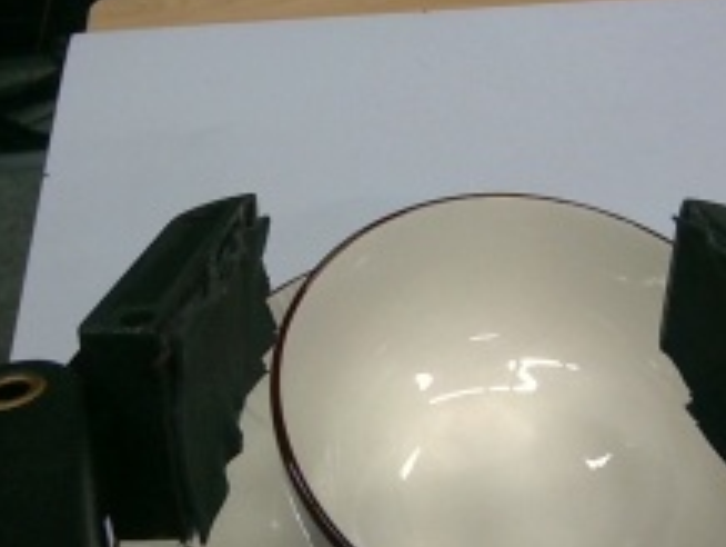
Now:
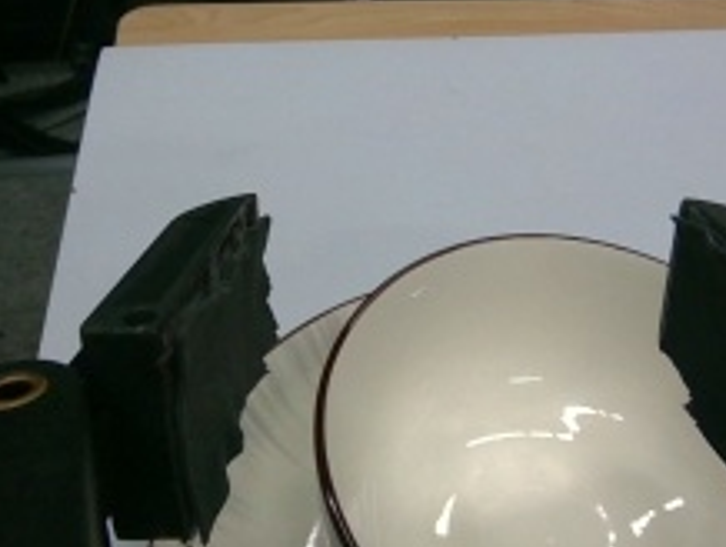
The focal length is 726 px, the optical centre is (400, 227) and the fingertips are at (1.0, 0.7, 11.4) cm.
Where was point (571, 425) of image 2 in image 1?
[531, 377]
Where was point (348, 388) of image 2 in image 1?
[304, 352]
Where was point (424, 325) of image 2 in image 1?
[384, 284]
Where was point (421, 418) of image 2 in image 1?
[381, 378]
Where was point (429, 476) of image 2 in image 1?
[391, 435]
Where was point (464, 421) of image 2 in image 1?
[427, 379]
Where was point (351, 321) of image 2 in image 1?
[308, 281]
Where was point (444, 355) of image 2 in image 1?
[406, 315]
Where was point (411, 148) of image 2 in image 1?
[382, 120]
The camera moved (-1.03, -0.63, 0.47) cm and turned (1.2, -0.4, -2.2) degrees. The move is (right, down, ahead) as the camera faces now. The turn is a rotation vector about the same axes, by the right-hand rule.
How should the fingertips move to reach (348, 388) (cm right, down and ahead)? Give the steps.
Same point in image 1: (304, 352)
Lens distortion: small
Without the rotation = (304, 352) rotated by (-1.2, 0.4, 2.2) degrees = (304, 364)
Shift in x = 304 - 348 = -44 px
Pixels from centre = 304 - 400 = -96 px
Depth = (focal length * move right - pixels from centre * move ahead) / shift = (726 * (-1.03) - (-96) * 0.47) / (-44) = (-747.78 - (-45.12)) / (-44) = -702.66 / (-44) = 16.0 cm
Right of the camera = (x - centre x) * depth / focal length = (348 - 400) * 16.0 / 726 = -1.1 cm
Down from the camera = (y - centre y) * depth / focal length = (388 - 227) * 16.0 / 726 = 3.5 cm
From the fingertips = (right, down, depth) - fingertips = (-1.1, 3.5, 16.0) - (1.0, 0.7, 11.4) = (-2.1, 2.8, 4.6) cm
Between the fingers? no
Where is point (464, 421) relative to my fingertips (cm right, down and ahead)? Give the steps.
Same point in image 1: (427, 379)
Lens distortion: small
Without the rotation = (427, 379) rotated by (-1.2, 0.4, 2.2) degrees = (426, 396)
Shift in x = 426 - 464 = -38 px
Pixels from centre = 426 - 400 = 26 px
Depth = (focal length * move right - pixels from centre * move ahead) / shift = (726 * (-1.03) - 26 * 0.47) / (-38) = (-747.78 - 12.22) / (-38) = -760 / (-38) = 20.0 cm
Right of the camera = (x - centre x) * depth / focal length = (464 - 400) * 20.0 / 726 = 1.8 cm
Down from the camera = (y - centre y) * depth / focal length = (421 - 227) * 20.0 / 726 = 5.3 cm
From the fingertips = (right, down, depth) - fingertips = (1.8, 5.3, 20.0) - (1.0, 0.7, 11.4) = (0.8, 4.6, 8.6) cm
Between the fingers? no
